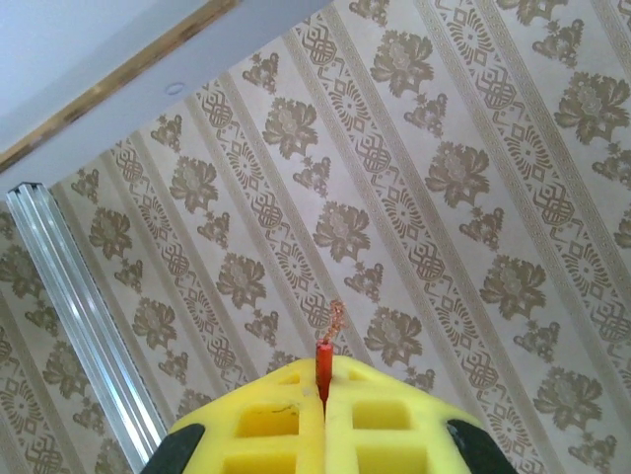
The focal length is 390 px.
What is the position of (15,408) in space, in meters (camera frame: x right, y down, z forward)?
(-0.421, 0.236, 0.528)

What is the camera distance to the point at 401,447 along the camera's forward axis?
59 mm

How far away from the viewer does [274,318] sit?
0.473 m

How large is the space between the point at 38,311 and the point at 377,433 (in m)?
0.589

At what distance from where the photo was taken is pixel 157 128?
0.482 m

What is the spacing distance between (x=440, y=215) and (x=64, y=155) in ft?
1.517

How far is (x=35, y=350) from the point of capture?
511mm

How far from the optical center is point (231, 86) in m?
0.455

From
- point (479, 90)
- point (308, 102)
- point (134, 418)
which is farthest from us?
point (134, 418)

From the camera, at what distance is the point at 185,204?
0.483m

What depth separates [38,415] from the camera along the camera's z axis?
520 mm

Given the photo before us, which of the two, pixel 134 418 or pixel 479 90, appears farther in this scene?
pixel 134 418

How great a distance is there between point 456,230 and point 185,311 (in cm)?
34.9

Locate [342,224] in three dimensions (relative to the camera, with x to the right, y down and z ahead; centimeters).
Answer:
(2.7, -1.5, 44.4)

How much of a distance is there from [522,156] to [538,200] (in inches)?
1.94

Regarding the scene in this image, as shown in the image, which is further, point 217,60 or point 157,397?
point 157,397

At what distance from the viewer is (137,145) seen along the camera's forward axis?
0.489 m
